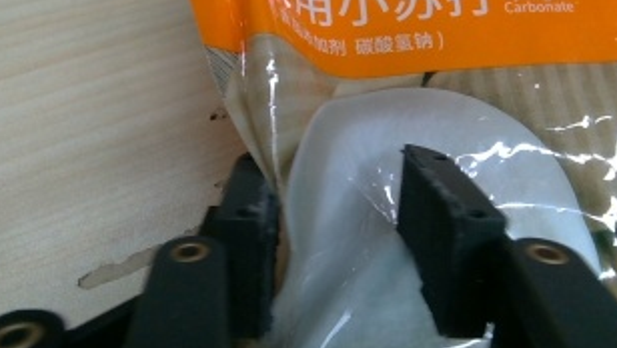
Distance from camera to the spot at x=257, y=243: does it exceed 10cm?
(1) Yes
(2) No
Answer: (2)
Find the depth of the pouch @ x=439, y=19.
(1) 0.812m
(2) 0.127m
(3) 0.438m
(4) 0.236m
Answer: (2)
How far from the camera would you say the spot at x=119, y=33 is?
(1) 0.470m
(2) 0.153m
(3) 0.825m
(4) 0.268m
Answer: (2)
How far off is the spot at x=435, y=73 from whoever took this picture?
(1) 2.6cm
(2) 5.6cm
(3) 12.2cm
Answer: (3)
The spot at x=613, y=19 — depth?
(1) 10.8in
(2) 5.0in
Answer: (2)
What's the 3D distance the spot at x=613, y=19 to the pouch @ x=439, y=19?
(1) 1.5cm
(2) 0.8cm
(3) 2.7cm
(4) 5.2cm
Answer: (4)
